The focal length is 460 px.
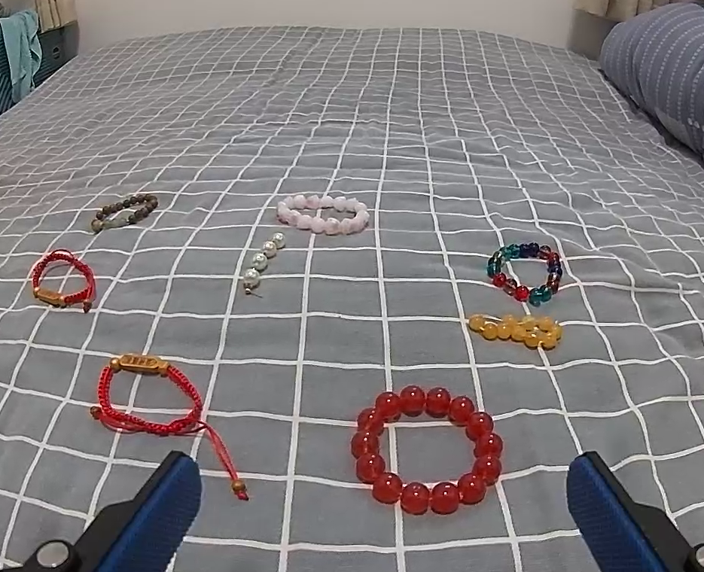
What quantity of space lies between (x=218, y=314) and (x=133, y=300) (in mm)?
70

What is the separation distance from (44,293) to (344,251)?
23.9cm

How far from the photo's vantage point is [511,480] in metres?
0.198

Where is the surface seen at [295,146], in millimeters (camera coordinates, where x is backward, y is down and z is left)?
(-559, -175, 72)

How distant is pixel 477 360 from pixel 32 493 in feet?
0.870

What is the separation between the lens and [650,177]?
0.551m

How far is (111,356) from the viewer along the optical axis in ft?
0.866

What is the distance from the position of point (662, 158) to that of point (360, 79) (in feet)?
1.887

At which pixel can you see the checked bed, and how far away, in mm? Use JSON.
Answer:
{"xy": [449, 89], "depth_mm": 822}

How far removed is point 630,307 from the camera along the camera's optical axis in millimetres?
303

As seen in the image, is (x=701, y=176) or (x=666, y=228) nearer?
(x=666, y=228)

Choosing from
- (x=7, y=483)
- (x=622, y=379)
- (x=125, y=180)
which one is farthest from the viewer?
(x=125, y=180)

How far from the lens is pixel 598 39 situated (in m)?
1.023

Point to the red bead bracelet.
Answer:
(428, 450)

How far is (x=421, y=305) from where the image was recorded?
0.981 feet

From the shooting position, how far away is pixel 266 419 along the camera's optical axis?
231 millimetres

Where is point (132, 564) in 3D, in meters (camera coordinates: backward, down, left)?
(-0.069, 0.051, 0.043)

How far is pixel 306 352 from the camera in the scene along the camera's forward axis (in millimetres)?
268
